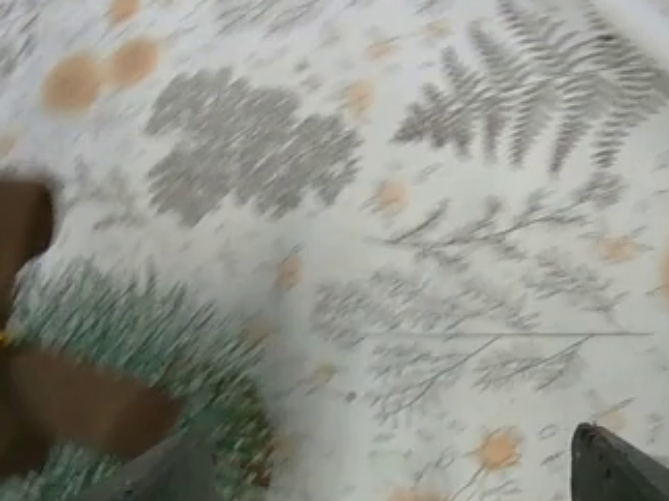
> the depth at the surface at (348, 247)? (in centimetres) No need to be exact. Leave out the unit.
40
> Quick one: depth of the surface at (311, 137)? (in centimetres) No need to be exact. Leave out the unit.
43
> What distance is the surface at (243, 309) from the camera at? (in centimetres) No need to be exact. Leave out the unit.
41
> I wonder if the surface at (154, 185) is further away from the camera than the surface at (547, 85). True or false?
true
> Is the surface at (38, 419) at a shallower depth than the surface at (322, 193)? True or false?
true
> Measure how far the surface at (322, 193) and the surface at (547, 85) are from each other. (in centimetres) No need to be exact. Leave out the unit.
12
